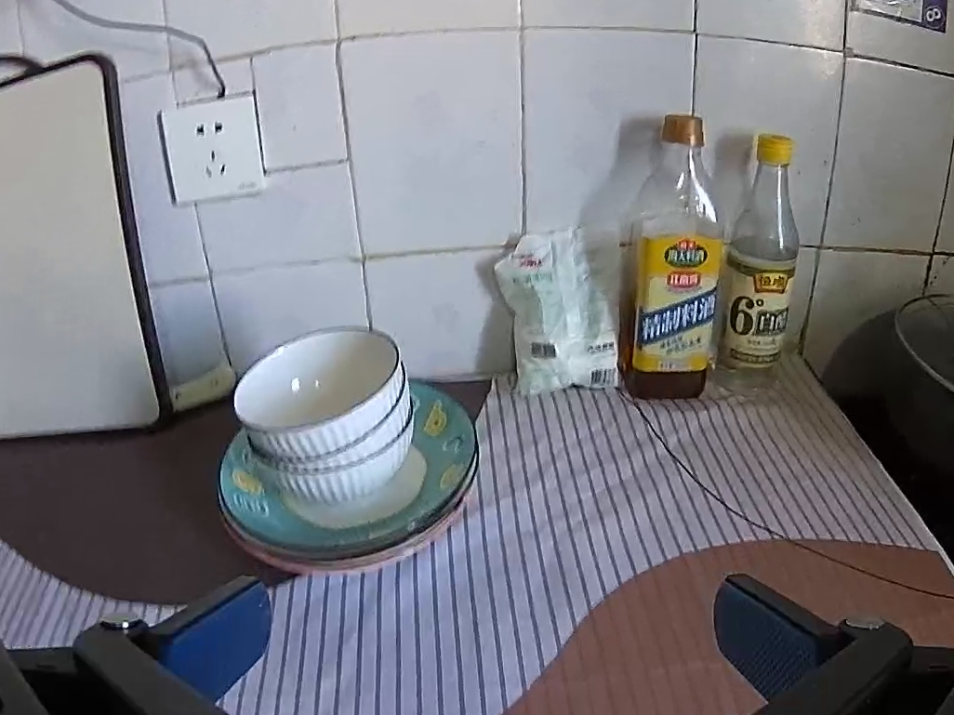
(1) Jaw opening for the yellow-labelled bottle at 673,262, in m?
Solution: 0.08m.
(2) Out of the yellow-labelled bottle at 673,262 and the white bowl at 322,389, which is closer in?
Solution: The white bowl.
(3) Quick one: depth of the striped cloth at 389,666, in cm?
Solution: 44cm.
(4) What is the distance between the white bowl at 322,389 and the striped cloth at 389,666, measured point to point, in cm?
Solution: 20cm.
